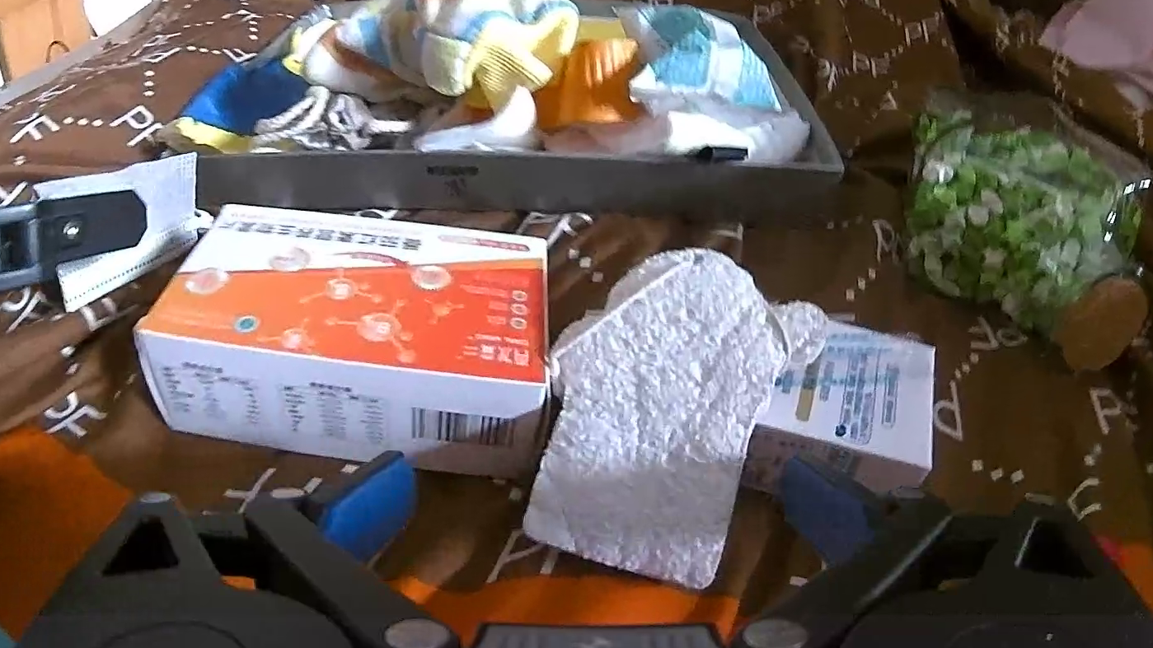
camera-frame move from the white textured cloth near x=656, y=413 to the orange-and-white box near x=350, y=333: 8.5 centimeters left, 2.1 centimeters up and 0.1 centimeters forward
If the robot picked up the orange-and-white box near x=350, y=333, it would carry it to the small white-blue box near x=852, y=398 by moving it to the right in the frame.
